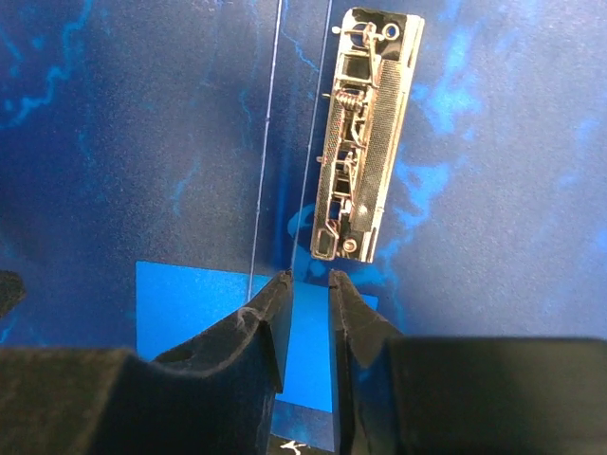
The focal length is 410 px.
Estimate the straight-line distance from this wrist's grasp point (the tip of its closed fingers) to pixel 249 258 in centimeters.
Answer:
4.9

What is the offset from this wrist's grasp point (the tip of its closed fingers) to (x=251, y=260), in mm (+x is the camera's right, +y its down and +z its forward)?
(-25, -4, 42)

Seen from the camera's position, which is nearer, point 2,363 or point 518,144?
point 2,363

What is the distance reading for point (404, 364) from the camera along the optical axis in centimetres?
3.8

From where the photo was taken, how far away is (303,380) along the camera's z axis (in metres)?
0.21

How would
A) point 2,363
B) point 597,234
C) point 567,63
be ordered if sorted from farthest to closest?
point 597,234, point 567,63, point 2,363

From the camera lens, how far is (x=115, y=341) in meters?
0.21

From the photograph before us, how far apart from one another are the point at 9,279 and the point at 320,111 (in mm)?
141

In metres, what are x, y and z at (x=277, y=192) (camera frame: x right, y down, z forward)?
(-0.011, -0.015, 0.180)

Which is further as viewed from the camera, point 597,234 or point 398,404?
point 597,234

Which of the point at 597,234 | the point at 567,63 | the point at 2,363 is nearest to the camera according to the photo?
the point at 2,363

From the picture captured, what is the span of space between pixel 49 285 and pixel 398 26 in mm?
194

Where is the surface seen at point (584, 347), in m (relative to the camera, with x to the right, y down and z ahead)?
(0.023, 0.010, 0.032)

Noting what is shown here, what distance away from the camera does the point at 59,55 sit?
0.542 feet

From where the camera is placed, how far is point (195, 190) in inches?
7.13

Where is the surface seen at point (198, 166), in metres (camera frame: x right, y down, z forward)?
(-0.044, -0.026, 0.177)

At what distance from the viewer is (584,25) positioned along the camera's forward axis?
149 millimetres

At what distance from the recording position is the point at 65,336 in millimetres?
212

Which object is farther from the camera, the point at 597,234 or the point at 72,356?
the point at 597,234

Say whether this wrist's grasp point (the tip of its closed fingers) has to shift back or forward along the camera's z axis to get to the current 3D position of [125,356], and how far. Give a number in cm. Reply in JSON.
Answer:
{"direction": "back", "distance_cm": 11.0}

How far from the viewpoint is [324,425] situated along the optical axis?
223 millimetres

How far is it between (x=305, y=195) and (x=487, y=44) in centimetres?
9.3

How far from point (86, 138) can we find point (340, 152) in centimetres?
10.6

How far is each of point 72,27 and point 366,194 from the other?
0.13m

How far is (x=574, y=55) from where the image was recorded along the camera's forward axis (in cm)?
15.3

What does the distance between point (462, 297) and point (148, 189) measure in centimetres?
15.2

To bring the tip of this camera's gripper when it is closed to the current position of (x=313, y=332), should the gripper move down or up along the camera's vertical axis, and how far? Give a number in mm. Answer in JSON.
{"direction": "down", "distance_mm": 32}
